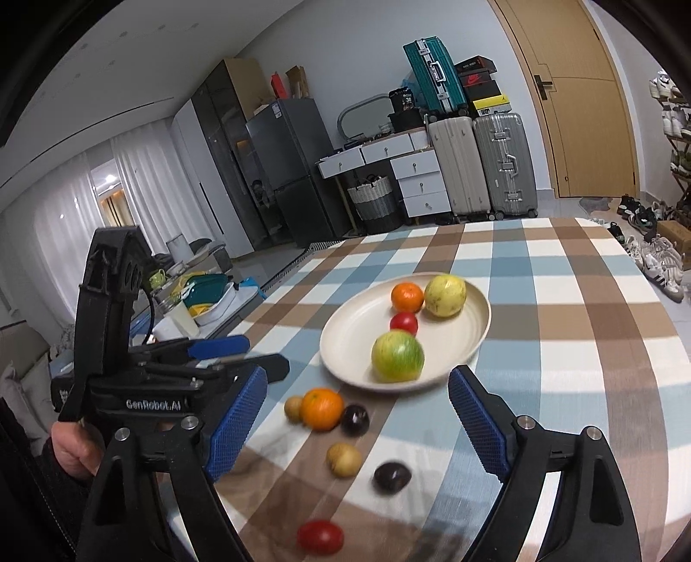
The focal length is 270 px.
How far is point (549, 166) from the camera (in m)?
2.05
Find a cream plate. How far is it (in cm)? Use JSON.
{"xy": [449, 342], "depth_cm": 28.3}
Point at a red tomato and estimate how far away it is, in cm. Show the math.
Location: (404, 320)
Edge pixels: (391, 318), (418, 325)
Size in the image = sqrt((418 - 391)^2 + (325 - 318)^2) = 28 px
Physical size ≈ 3.2 cm
Depth = focal length * physical size / size in the image = 270 * 3.2 / 28 = 30.9 cm
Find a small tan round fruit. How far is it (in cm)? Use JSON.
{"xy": [344, 459], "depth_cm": 18.0}
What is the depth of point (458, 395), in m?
0.10
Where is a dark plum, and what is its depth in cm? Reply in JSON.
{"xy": [392, 477], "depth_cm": 16.0}
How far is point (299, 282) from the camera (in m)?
0.60
